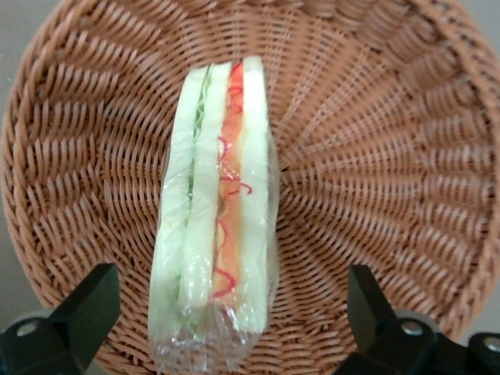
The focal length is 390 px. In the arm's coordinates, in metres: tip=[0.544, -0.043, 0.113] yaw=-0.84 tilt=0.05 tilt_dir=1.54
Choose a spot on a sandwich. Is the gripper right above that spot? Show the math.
Sandwich: pixel (217, 212)
Spot straight below the gripper: (236, 270)
Error right in the picture ≈ -0.009 m
Error up in the picture ≈ 0.021 m
Picture right, in the arm's axes = (cos(yaw), sin(yaw)) = (cos(-0.84), sin(-0.84)) = (0.667, -0.745)
Picture up, in the arm's axes = (-sin(yaw), cos(yaw)) = (0.745, 0.667)
Move = error right × picture right + error up × picture up = -0.009 × (0.667, -0.745) + 0.021 × (0.745, 0.667) = (0.010, 0.021) m
Goal = tip + move = (0.544, -0.043) + (0.010, 0.021) = (0.554, -0.022) m
Length of the move = √(0.010² + 0.021²) = 0.023 m
Lined up (within 0.02 m)? 0.023 ≥ 0.02, so no
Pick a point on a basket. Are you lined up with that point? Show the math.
Basket: pixel (393, 152)
Spot straight below the gripper: (236, 270)
Error right in the picture ≈ 0.092 m
Error up in the picture ≈ 0.035 m
Picture right, in the arm's axes = (cos(yaw), sin(yaw)) = (cos(-0.84), sin(-0.84)) = (0.667, -0.745)
Picture up, in the arm's axes = (-sin(yaw), cos(yaw)) = (0.745, 0.667)
Move = error right × picture right + error up × picture up = 0.092 × (0.667, -0.745) + 0.035 × (0.745, 0.667) = (0.087, -0.045) m
Goal = tip + move = (0.544, -0.043) + (0.087, -0.045) = (0.631, -0.088) m
Length of the move = √(0.087² + (-0.045)²) = 0.098 m
Lined up (within 0.02 m)? 0.098 ≥ 0.02, so no
